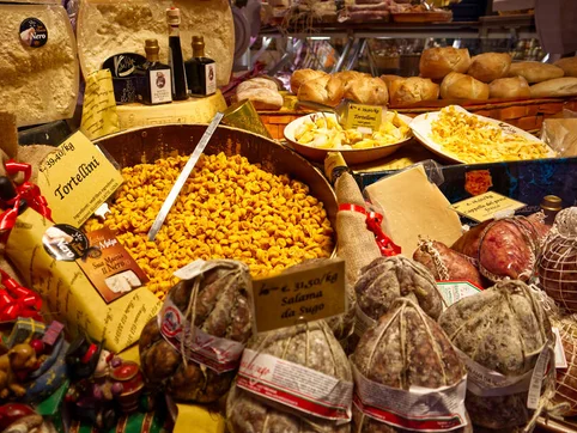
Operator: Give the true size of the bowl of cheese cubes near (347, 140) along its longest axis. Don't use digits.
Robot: Twenty-five centimetres.
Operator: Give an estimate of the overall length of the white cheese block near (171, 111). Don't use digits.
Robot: Twenty-one centimetres.
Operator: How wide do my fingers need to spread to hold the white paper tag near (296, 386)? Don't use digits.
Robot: Four centimetres.
